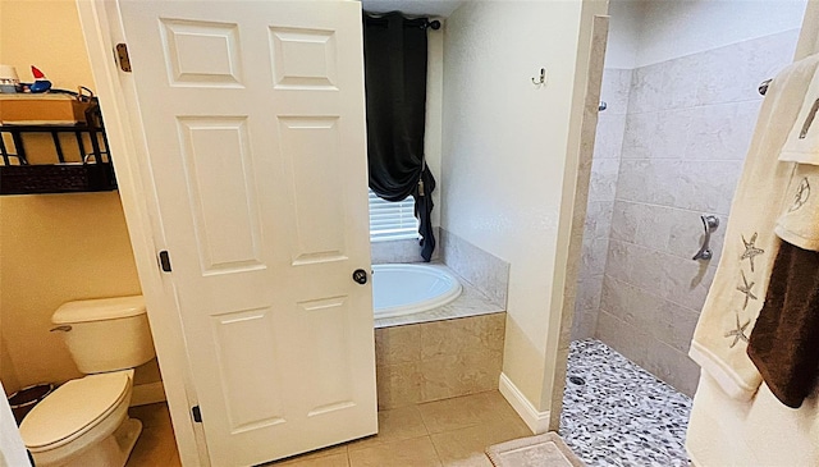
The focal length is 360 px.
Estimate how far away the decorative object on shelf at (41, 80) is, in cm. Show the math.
Opposite edges: (33, 65), (33, 92)
Real size ≈ 11.3 cm
Apparent size = 92 - 65 = 27 px
Distance = focal length × real size / apparent size = 360 × 11.3 / 27 = 150.7 cm
